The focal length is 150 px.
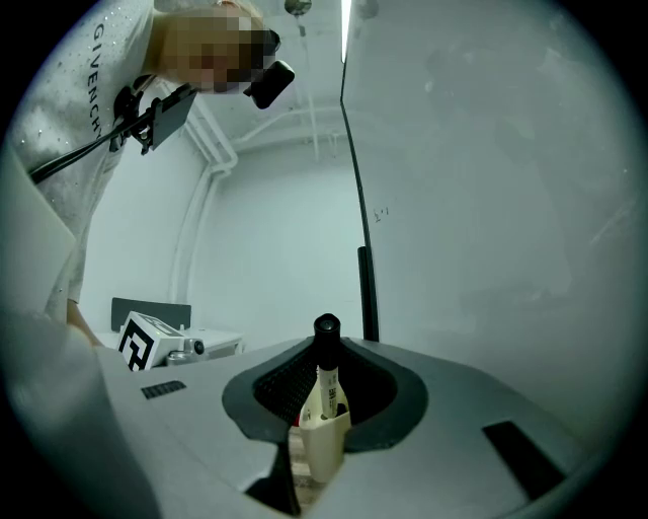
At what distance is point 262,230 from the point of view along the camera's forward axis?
1.662 m

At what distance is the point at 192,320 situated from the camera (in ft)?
4.441

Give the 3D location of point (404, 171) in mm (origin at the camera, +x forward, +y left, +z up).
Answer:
(134, -81, 88)

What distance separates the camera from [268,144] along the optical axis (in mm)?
1932

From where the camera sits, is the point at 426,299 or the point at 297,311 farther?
the point at 297,311

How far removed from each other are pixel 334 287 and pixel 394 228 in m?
1.371

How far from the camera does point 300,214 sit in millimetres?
1690

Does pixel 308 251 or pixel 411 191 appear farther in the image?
pixel 308 251

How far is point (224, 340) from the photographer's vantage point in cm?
110.8

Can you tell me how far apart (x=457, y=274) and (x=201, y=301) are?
2157mm

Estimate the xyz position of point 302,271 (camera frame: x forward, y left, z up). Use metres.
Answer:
(1.544, 0.233, -0.130)

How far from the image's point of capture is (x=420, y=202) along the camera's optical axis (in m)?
0.115

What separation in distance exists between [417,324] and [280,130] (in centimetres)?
255.1

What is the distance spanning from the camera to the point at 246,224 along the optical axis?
5.552 feet

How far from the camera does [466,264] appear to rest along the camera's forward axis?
7.3 cm

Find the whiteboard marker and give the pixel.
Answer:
(327, 390)

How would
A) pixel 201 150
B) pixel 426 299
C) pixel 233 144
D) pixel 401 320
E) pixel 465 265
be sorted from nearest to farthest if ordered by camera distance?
pixel 465 265 → pixel 426 299 → pixel 401 320 → pixel 201 150 → pixel 233 144

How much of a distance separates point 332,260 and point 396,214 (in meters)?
1.402
